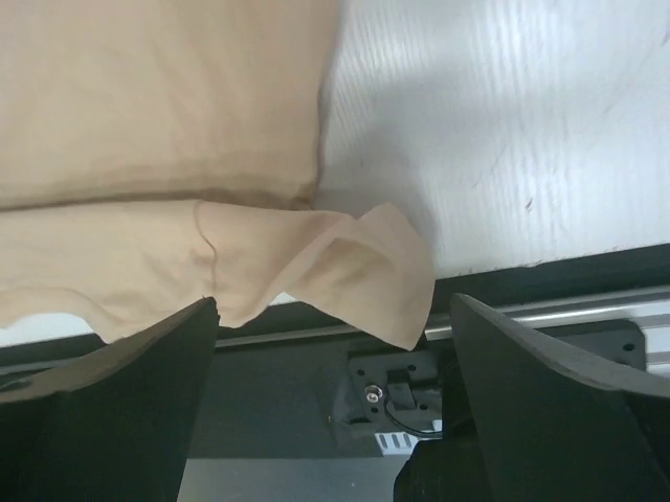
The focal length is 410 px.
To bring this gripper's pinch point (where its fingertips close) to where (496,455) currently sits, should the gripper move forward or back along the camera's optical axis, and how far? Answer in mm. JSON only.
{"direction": "back", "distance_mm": 41}

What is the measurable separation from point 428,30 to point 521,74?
0.174ft

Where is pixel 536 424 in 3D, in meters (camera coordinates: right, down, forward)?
(0.042, 0.036, 0.086)

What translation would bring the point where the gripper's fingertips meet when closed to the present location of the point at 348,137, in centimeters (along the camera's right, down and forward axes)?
(0.7, -8.8, 9.2)

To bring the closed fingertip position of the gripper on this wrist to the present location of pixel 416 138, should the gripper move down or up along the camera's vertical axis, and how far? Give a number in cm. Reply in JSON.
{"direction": "up", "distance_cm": 8.5}

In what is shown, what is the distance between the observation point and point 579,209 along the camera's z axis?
233mm

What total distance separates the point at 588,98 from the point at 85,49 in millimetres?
296

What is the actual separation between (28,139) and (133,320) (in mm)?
158

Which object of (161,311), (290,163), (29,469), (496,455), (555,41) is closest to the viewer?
(29,469)

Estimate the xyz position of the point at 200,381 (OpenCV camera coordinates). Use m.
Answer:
(-0.044, 0.040, 0.129)

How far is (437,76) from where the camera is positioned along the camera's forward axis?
0.706ft

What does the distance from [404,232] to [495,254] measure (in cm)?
6.4

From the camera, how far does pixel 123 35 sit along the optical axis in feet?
0.80

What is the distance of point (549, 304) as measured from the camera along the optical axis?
275 millimetres

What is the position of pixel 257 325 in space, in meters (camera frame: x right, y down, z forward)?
(-0.068, 0.058, 0.335)

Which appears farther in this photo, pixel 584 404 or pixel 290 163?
pixel 290 163

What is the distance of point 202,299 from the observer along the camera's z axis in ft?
0.45

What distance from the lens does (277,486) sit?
1.381 ft

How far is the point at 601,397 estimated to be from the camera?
0.06 meters

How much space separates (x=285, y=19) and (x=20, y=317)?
372mm

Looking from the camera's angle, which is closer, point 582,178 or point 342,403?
point 582,178

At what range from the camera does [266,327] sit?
13.13 inches

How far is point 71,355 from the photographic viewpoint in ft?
1.32

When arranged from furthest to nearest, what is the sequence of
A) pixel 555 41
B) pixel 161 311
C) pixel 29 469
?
pixel 161 311 > pixel 555 41 > pixel 29 469

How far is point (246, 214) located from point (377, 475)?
28.3cm

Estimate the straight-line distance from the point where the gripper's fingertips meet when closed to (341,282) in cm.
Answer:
9.0

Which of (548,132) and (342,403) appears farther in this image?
(342,403)
